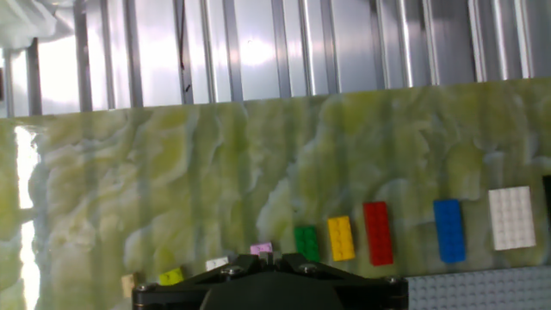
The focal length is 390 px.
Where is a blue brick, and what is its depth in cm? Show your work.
Location: (446, 207)
Edge pixels: (445, 200), (454, 262)
Size in the image = √((454 − 445)² + (262 − 200)²) = 63 px
Actual size ≈ 4.8 cm
Depth = focal length × actual size ÷ size in the image = 390 × 4.8 ÷ 63 = 29.7 cm
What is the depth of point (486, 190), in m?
0.317
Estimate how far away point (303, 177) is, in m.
0.312
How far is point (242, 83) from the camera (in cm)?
31.6
